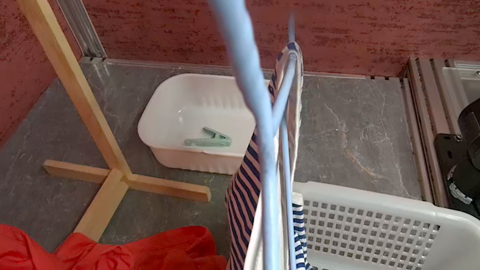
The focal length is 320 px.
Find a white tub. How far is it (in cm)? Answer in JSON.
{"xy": [200, 163], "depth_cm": 49.8}
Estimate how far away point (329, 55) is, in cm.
72.1
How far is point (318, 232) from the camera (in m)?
0.404
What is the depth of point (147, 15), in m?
0.710
